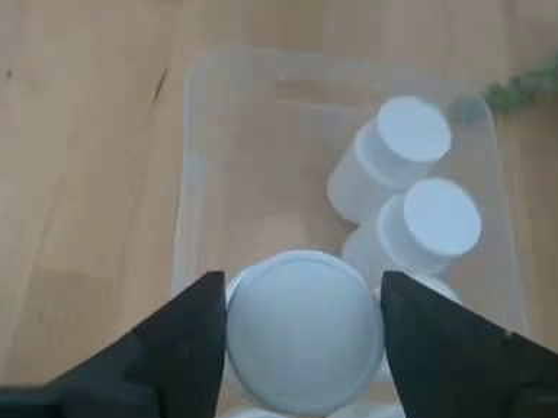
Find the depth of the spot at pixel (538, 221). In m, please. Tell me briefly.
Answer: About 0.301 m from the camera.
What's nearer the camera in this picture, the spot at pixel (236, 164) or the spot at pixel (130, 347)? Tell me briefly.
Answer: It's the spot at pixel (130, 347).
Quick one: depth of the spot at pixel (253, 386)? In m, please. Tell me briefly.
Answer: Roughly 0.097 m from the viewpoint.
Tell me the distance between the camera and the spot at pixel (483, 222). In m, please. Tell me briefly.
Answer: It's about 0.293 m away.
